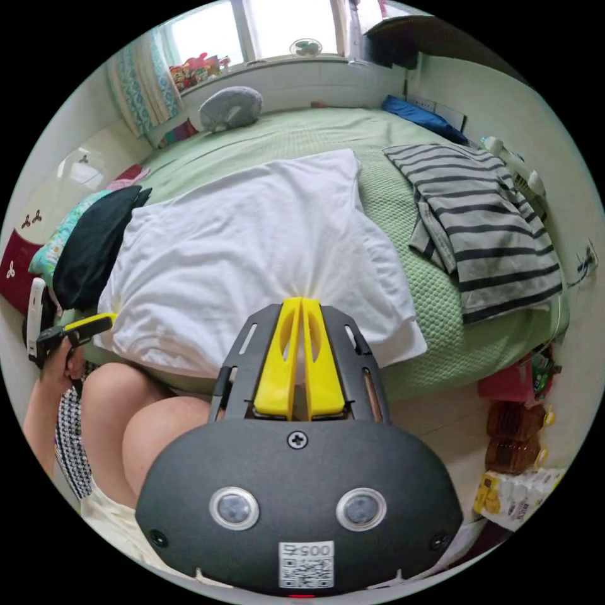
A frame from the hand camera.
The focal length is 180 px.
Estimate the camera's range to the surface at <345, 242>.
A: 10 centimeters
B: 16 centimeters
B
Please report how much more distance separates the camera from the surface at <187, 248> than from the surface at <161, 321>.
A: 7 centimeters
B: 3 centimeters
B
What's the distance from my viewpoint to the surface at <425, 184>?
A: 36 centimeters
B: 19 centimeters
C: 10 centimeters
B
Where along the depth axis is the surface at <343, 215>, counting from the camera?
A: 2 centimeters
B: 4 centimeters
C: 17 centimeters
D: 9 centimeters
C
